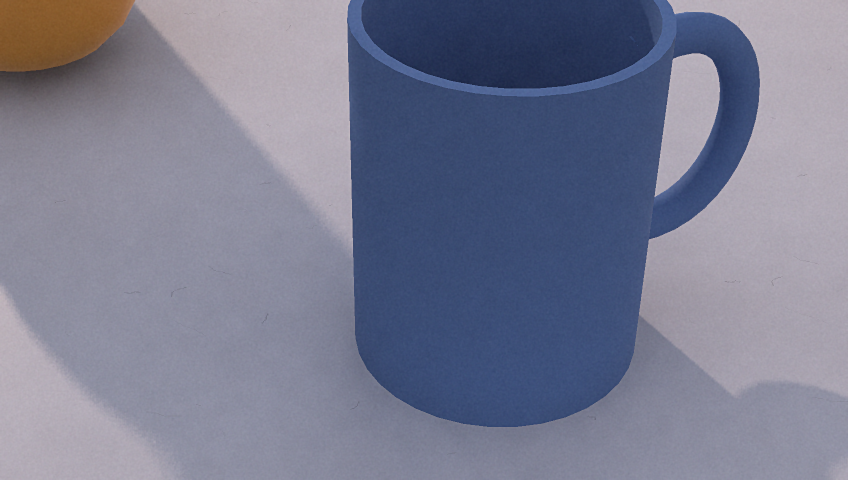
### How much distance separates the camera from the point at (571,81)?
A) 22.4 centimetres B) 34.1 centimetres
B) 34.1 centimetres

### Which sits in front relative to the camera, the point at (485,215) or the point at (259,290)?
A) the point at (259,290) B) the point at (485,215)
B) the point at (485,215)

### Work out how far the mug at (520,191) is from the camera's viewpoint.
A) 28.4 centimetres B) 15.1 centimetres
A) 28.4 centimetres

